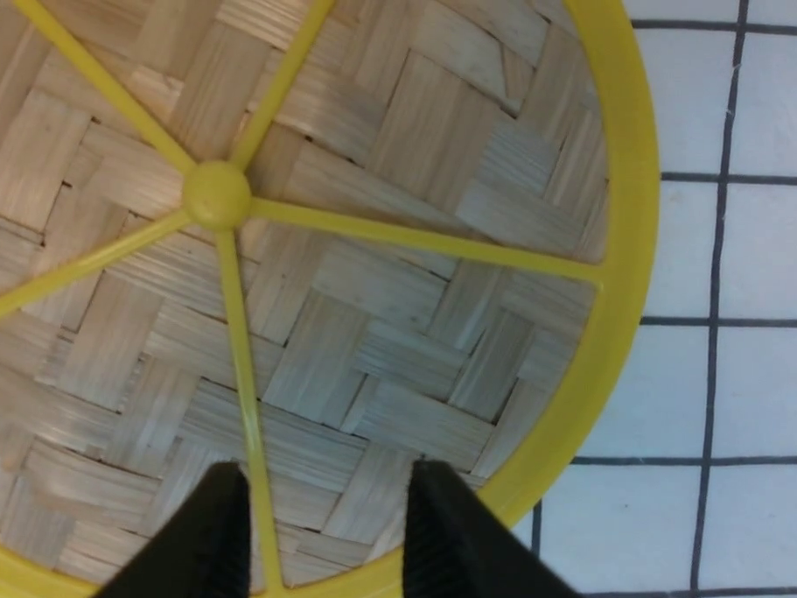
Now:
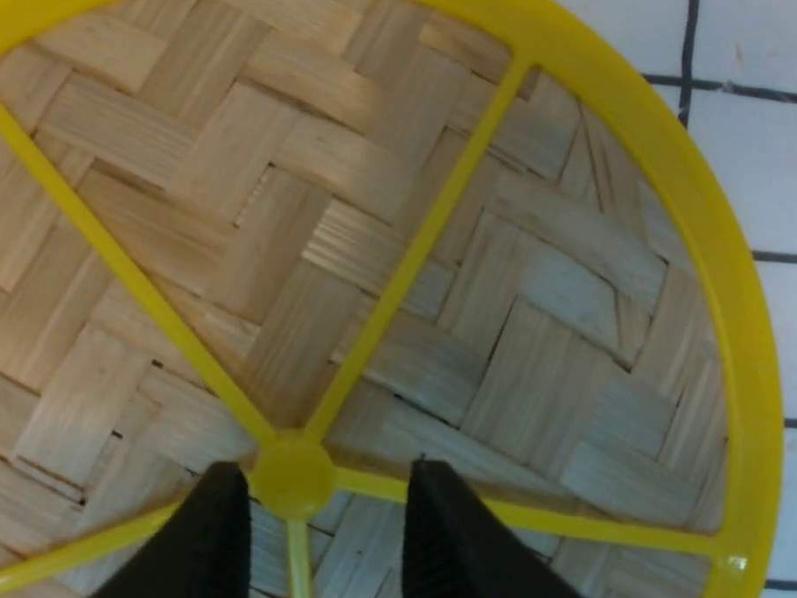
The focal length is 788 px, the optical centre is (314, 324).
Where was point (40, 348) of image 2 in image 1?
out of view
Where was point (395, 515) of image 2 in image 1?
[313, 244]
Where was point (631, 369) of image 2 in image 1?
[517, 116]
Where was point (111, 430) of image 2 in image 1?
[61, 180]
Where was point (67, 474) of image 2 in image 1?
[28, 221]
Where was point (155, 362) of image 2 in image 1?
[93, 118]
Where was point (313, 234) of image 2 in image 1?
out of view
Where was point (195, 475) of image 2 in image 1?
[137, 217]
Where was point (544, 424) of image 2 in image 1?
[439, 162]
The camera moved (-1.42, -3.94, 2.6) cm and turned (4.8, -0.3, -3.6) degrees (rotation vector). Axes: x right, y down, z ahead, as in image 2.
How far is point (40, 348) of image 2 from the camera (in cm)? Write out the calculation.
In image 1: out of view, so can't triangulate
Depth ≈ 14.8 cm
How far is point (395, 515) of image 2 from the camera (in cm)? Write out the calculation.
In image 1: (313, 244)
Lens distortion: small
With the camera's turn undone = (313, 244) rotated by (-4.8, 0.3, 3.6) degrees = (320, 310)
Disparity in y = 310 − 515 = -205 px
Pixels from centre = 310 − 324 = -14 px
Depth = (focal length × move down − pixels from centre × move ahead) / disparity = (788 × (-3.94) − (-14) × 2.6) / (-205) = (-3104.72 − (-36.4)) / (-205) = -3068.32 / (-205) = 15.0 cm
